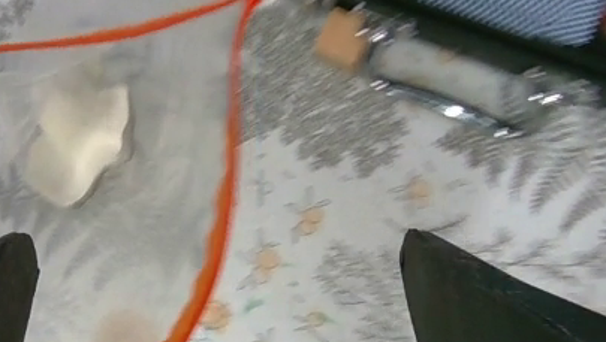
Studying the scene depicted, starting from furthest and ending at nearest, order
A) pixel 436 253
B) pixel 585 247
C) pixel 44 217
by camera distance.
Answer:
pixel 44 217 → pixel 585 247 → pixel 436 253

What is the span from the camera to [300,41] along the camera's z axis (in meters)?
0.393

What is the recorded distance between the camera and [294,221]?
1.239 ft

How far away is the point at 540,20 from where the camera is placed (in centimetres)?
35.6

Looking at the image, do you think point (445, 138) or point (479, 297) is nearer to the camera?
point (479, 297)

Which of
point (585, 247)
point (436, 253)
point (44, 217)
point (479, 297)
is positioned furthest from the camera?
point (44, 217)

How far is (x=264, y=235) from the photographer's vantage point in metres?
0.378

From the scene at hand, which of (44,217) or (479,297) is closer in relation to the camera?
(479,297)

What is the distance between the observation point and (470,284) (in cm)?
11.5

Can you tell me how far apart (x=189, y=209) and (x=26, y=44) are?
0.158 metres

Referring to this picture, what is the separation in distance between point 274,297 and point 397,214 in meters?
0.084

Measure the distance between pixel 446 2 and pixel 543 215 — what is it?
0.417ft

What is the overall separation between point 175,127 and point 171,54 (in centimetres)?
4.7

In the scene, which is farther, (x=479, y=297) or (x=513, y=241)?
(x=513, y=241)

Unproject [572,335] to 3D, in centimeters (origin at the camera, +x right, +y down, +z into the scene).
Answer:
(3.5, 2.2, 9.1)

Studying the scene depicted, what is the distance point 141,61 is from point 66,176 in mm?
86

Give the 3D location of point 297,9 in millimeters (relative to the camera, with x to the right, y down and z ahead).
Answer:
(-5, -98, 396)

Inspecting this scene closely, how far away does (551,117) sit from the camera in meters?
0.375

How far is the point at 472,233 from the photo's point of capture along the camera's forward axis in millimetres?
369

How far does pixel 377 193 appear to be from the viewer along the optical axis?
14.81 inches

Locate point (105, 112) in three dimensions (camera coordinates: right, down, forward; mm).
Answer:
(-125, -37, 396)

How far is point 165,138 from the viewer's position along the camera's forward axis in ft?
1.282
